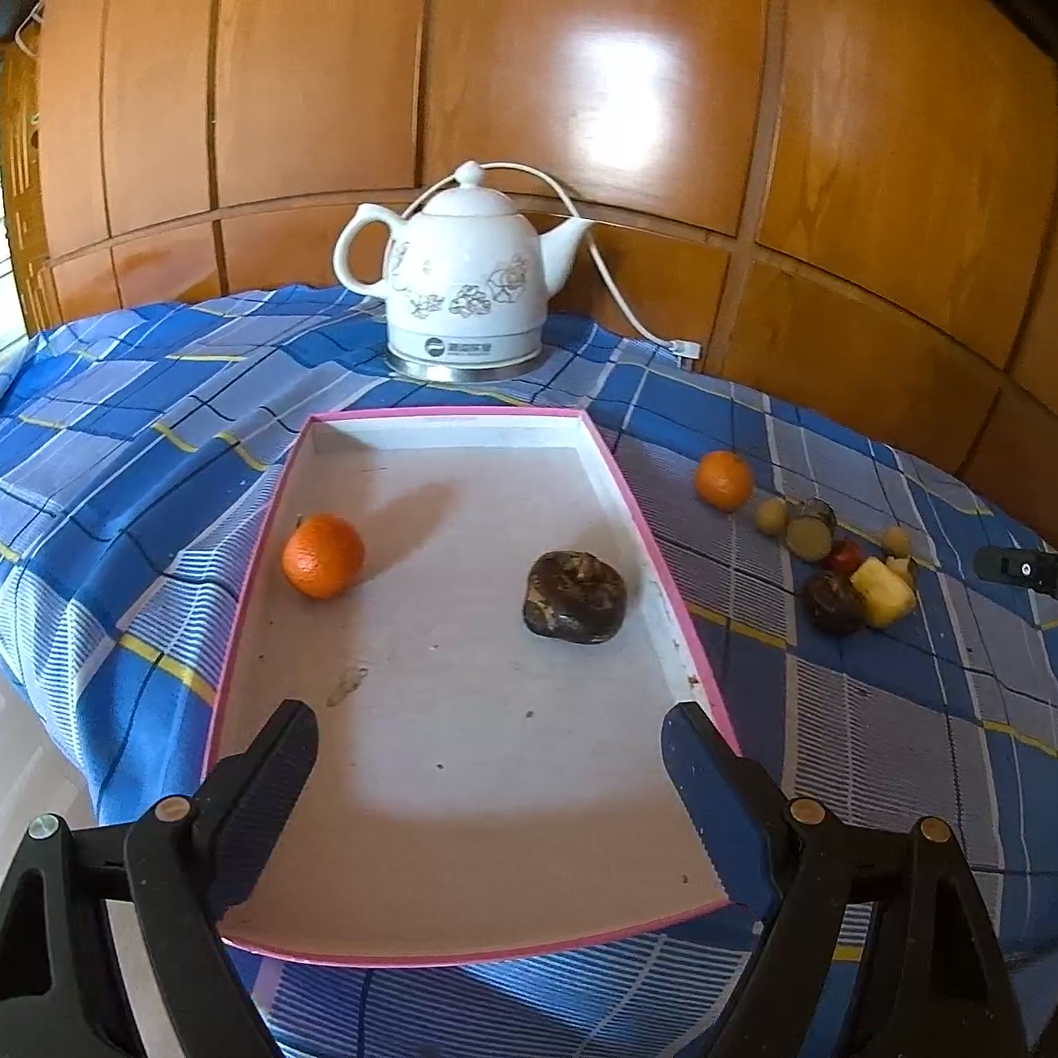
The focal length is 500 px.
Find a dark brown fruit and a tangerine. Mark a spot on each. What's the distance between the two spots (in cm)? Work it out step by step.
Dark brown fruit: at (575, 596), depth ≈ 21.4 cm
Tangerine: at (322, 556), depth ≈ 21.4 cm
Gap across the image ≈ 11.2 cm
Depth gap = 21.4 − 21.4 = 0.0 cm
Straight-line distance = √(gap across the image² + depth gap²) = √(11.2² + 0.0²) = 11.2 cm
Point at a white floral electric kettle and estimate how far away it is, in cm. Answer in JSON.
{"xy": [467, 284], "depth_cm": 35.9}
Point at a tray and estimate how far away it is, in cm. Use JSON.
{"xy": [490, 802], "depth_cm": 17.2}
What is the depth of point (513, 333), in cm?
40.0
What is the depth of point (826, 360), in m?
0.445
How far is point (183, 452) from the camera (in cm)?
32.8
